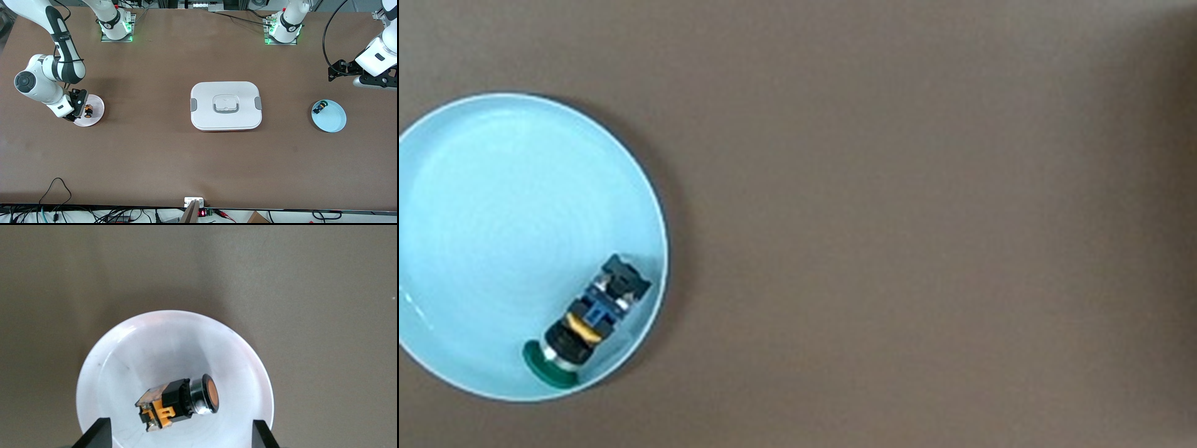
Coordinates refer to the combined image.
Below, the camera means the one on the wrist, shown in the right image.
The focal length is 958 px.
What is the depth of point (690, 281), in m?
0.576
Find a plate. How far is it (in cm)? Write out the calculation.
Pixel: (476, 235)
Edges: (401, 135), (628, 361)
Size in pixels = sqrt((628 - 401)^2 + (361 - 135)^2) = 320 px
Physical size ≈ 18.8 cm
Distance from the camera = focal length * physical size / size in pixels = 958 * 18.8 / 320 = 56.3 cm
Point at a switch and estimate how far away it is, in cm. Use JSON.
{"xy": [585, 321], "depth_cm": 54.4}
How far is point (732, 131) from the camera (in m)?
0.561
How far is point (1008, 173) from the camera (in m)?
0.556
